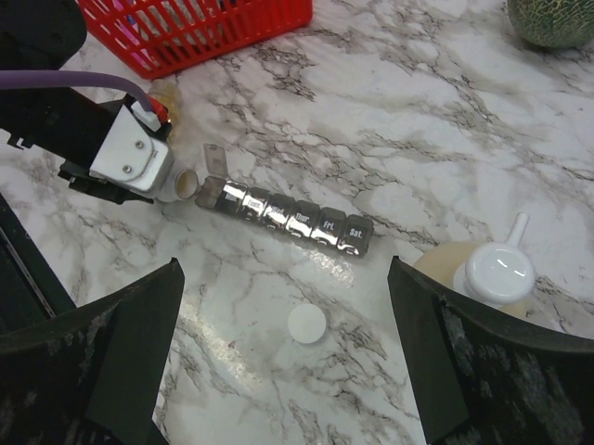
Camera distance of the round white cap at pixel (306, 324)? Use centimetres.

~35.4 centimeters

Find which of point (458, 137) and the beige nozzle bottle at pixel (497, 273) lies farther from the camera.

Point (458, 137)

Camera-to-point (272, 126) range? Use centimetres.

~45.3 centimeters

Give me the range from the camera to point (113, 381). Use centimetres.

~9.4 centimeters

Can you tell how far point (537, 115) is from the camera? Use centimetres.

~38.9 centimeters

